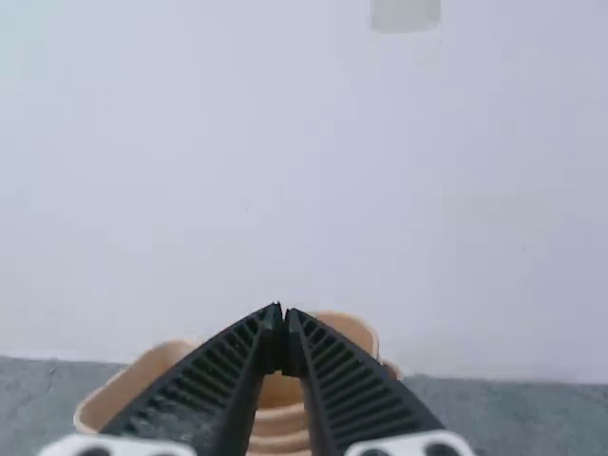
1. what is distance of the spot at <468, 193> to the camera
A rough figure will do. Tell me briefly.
Maybe 417 mm.
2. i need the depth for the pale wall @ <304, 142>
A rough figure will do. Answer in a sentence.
The camera is 421 mm from the pale wall @ <304, 142>.
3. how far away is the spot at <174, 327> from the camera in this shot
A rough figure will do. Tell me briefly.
529 mm, roughly.
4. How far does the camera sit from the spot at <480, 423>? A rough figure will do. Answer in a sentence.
The spot at <480, 423> sits about 384 mm away.
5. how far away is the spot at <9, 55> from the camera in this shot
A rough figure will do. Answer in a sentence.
That's 441 mm.
